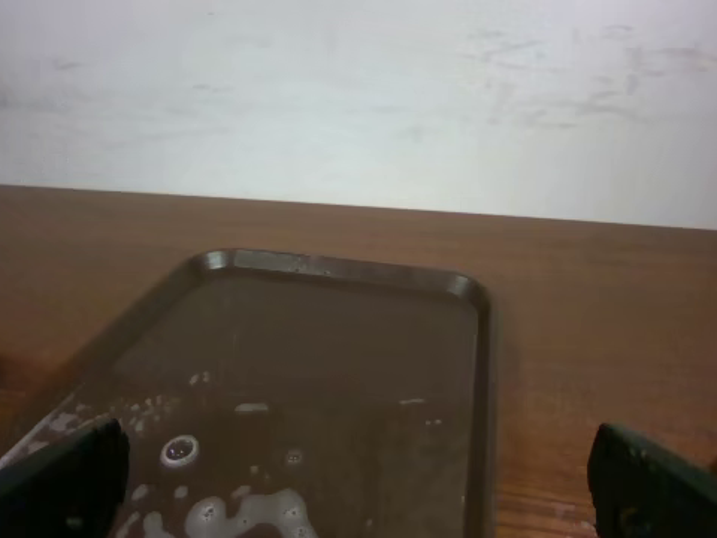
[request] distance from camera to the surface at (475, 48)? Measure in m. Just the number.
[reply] 0.53
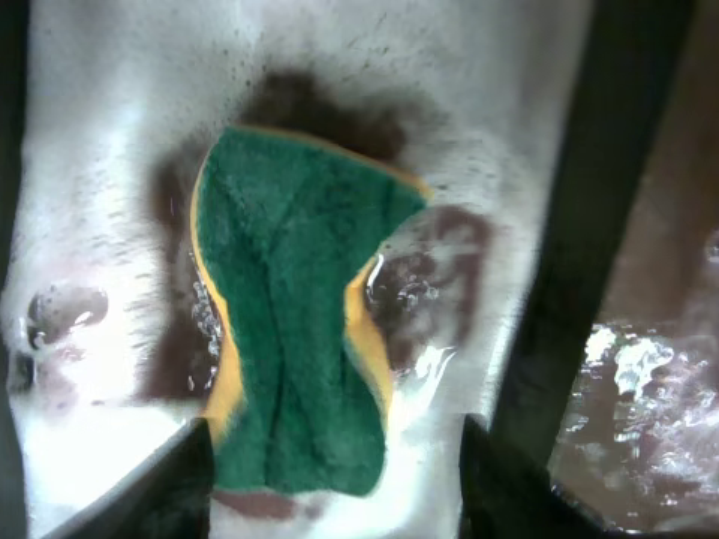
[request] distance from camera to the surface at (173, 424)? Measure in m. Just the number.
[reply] 0.18
